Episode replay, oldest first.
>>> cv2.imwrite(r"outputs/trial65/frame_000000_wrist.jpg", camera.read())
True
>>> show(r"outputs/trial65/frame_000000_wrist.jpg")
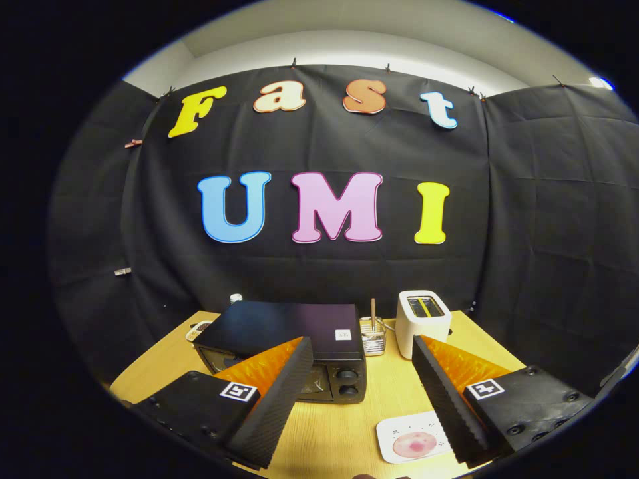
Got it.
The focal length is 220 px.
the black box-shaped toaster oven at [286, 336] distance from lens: 0.38 meters
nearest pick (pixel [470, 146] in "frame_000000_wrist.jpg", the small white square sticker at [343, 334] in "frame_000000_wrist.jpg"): The small white square sticker at [343, 334] in "frame_000000_wrist.jpg"
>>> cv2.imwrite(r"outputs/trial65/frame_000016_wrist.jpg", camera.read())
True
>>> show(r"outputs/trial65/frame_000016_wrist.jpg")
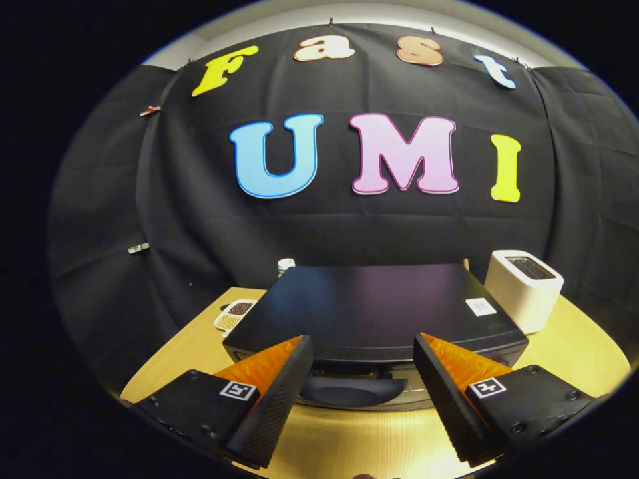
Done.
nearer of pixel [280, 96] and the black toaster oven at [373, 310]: The black toaster oven at [373, 310]
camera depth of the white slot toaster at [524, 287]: 0.28 meters
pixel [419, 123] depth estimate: 0.60 meters
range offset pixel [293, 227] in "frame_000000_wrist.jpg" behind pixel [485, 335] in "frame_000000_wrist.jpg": 0.39 meters
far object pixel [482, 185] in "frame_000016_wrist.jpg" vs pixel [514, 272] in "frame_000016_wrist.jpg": Pixel [482, 185] in "frame_000016_wrist.jpg"
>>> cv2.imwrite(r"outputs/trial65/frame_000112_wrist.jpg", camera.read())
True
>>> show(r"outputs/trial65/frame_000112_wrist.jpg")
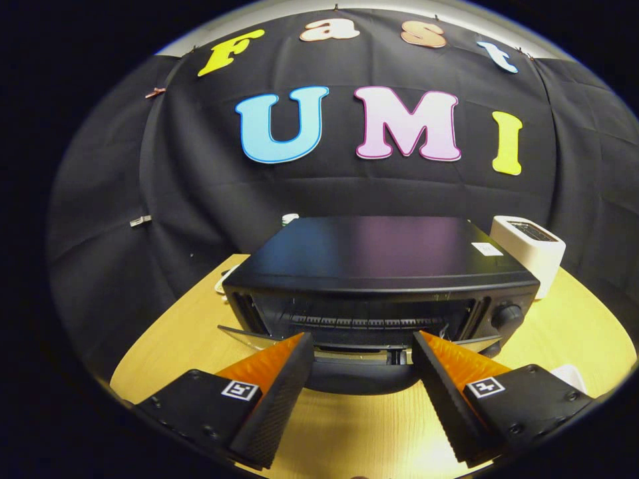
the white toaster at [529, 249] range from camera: 0.28 meters
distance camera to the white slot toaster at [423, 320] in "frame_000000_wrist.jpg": 0.45 meters
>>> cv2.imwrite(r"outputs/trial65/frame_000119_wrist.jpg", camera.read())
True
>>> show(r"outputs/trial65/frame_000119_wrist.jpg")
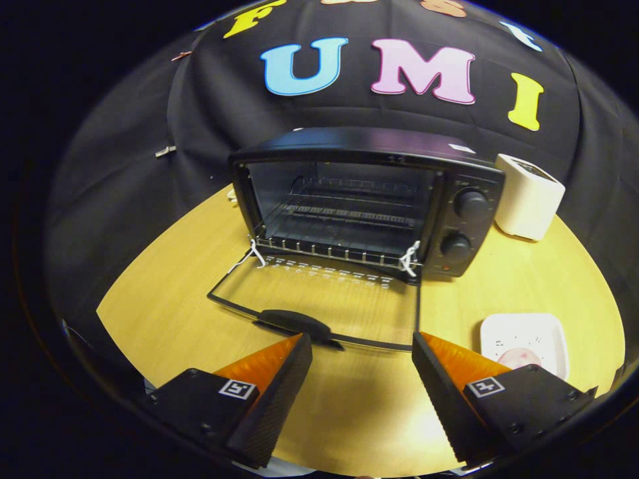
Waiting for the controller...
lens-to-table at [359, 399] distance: 0.16 meters
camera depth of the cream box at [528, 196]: 0.28 meters
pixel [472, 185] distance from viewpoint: 0.18 meters
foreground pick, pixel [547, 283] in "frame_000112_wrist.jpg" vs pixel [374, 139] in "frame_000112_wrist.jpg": Pixel [547, 283] in "frame_000112_wrist.jpg"
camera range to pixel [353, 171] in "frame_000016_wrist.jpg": 0.68 meters
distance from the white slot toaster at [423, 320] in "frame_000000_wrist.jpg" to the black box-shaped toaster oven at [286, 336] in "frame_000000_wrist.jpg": 0.33 meters
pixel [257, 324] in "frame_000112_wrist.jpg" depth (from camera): 0.23 meters
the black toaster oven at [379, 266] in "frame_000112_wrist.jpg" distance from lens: 0.21 meters
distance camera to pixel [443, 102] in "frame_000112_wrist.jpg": 0.55 meters
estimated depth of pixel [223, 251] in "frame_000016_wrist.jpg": 0.77 meters
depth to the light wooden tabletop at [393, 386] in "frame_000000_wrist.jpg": 0.39 meters
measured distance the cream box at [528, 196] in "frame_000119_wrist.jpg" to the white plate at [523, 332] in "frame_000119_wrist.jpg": 0.31 meters
